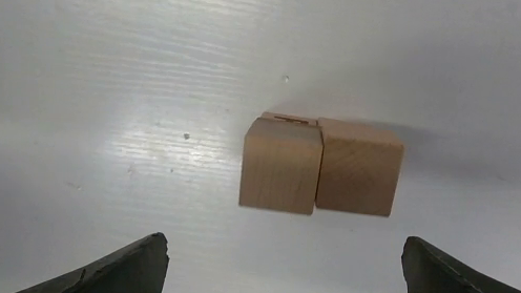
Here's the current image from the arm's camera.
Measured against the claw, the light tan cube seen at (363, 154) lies right.
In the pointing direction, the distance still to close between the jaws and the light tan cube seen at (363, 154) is 3.0 centimeters.
